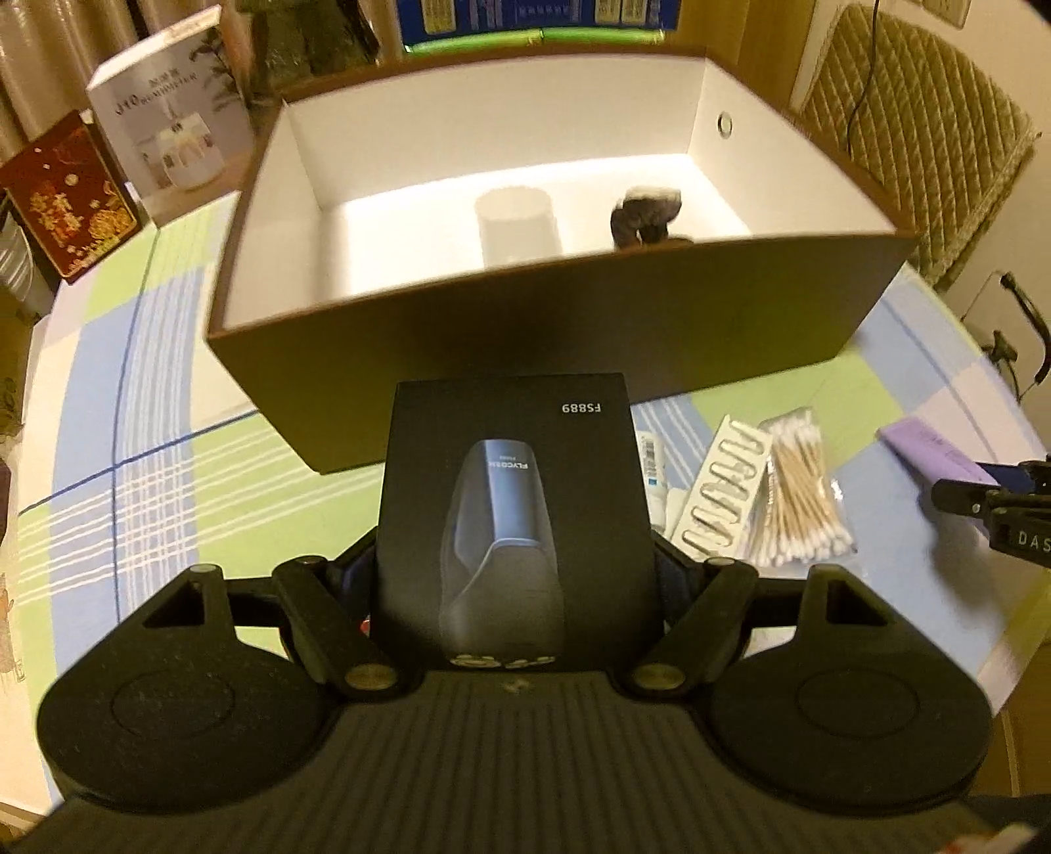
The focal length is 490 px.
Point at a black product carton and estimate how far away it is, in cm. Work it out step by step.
Position in the image: (559, 487)
Edge pixels: (377, 530), (648, 519)
Apparent size = sqrt((648 - 377)**2 + (530 - 519)**2) = 271 px
True size ~ 7.5 cm
Distance from the camera = focal length * true size / apparent size = 490 * 7.5 / 271 = 13.6 cm
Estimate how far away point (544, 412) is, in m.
0.150
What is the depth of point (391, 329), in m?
0.167
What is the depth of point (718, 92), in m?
0.309
